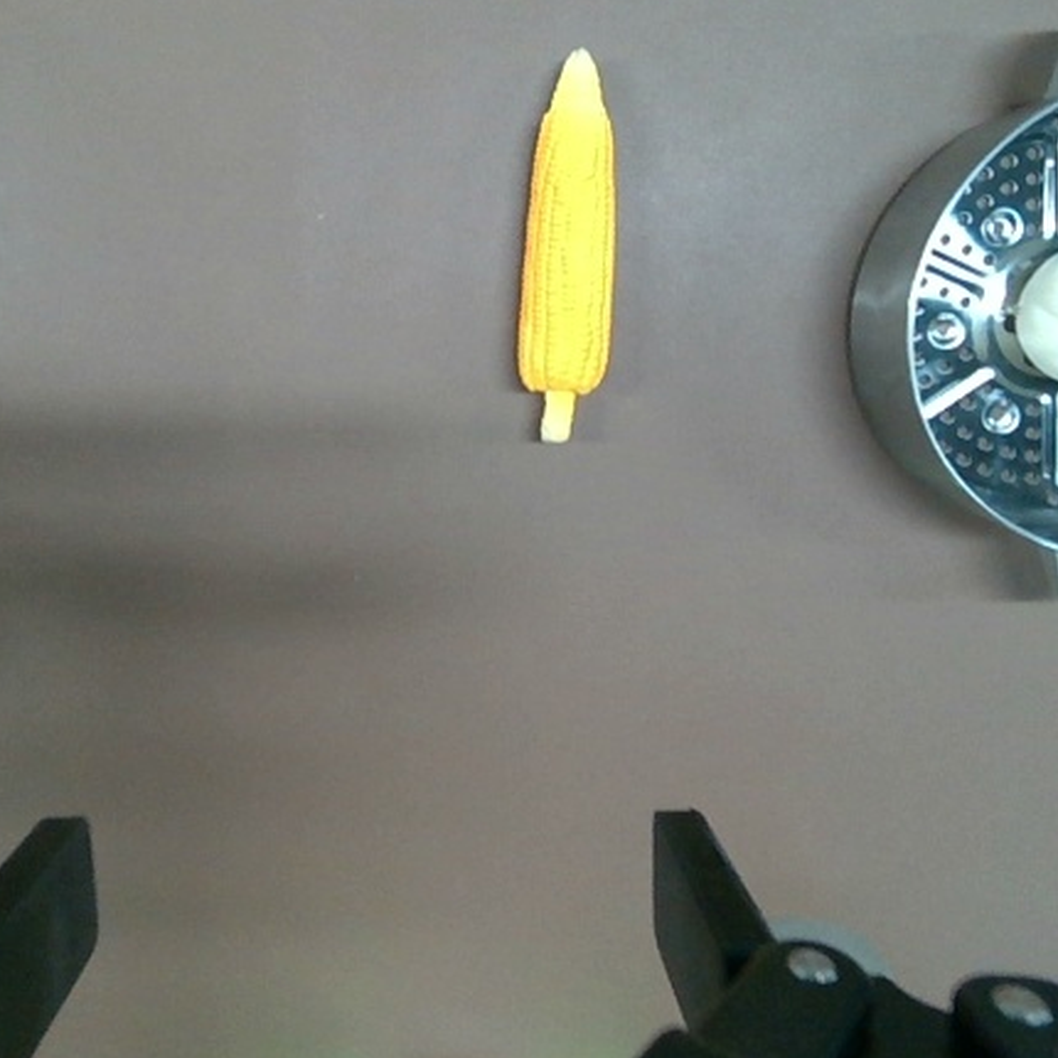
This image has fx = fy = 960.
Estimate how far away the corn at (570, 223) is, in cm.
51.4
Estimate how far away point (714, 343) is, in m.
0.544
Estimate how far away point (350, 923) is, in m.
0.626
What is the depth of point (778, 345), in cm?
54.2
